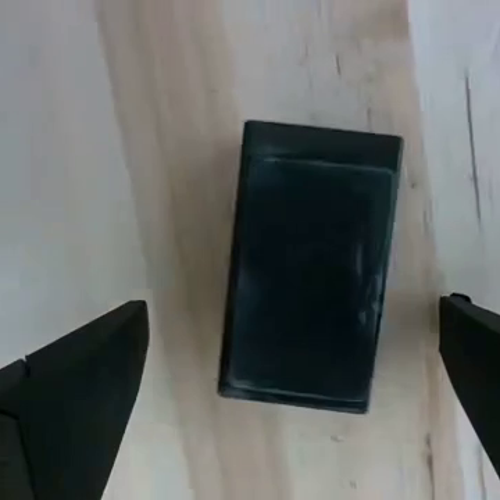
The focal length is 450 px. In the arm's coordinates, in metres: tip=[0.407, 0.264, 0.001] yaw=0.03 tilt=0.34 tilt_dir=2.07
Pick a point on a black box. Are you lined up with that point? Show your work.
Black box: at (309, 264)
Going straight down, the gripper lands at: (305, 322)
Gap right in the picture ≈ 0.000 m
Gap up in the picture ≈ 0.015 m
Picture right, in the arm's axes = (cos(yaw), sin(yaw)) = (cos(0.03), sin(0.03)) = (1.000, 0.030)
Picture up, in the arm's axes = (-sin(yaw), cos(yaw)) = (-0.030, 1.000)
Move = gap right × picture right + gap up × picture up = 0.000 × (1.000, 0.030) + 0.015 × (-0.030, 1.000) = (0.000, 0.015) m
Target = tip + move = (0.407, 0.264) + (0.000, 0.015) = (0.407, 0.279) m
Length of the move = √(0.000² + 0.015²) = 0.015 m
Lined up (within 0.02 m)? 0.015 < 0.02, so yes
